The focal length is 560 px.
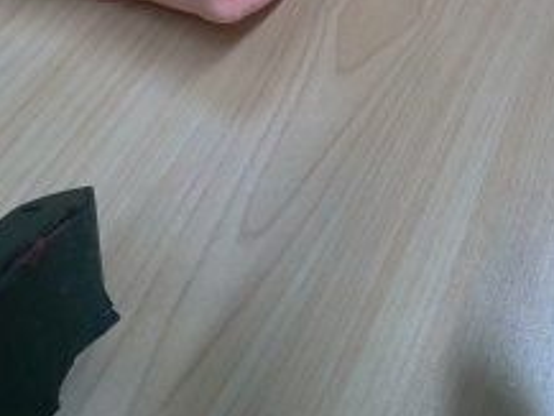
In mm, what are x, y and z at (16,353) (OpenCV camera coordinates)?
(-33, 19, 72)

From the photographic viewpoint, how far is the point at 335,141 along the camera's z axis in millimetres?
146

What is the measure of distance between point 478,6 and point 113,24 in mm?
115

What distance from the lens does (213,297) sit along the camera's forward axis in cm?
12.6

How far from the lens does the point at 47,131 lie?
155 mm

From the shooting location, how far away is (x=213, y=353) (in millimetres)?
120

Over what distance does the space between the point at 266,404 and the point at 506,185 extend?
78 mm

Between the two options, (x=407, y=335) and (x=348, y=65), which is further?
(x=348, y=65)

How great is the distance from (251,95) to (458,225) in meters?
0.067

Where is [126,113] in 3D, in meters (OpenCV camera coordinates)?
(-0.042, -0.027, 0.157)

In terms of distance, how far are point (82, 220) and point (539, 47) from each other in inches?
5.39

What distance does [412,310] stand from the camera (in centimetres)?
12.2

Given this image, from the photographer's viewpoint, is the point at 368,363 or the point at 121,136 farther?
the point at 121,136

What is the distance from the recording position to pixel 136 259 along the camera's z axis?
5.23 inches

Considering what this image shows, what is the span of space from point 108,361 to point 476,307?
0.081 m

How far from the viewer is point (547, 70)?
0.154 meters

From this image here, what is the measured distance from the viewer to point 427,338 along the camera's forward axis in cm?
11.8

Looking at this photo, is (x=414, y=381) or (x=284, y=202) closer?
(x=414, y=381)

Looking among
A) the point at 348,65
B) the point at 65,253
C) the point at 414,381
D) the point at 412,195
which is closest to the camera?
the point at 65,253

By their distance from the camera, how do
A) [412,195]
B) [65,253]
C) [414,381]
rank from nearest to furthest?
[65,253] < [414,381] < [412,195]

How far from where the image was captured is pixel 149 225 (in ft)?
0.451

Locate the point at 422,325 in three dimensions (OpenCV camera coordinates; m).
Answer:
(0.032, 0.025, 0.120)

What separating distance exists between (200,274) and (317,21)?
0.292ft
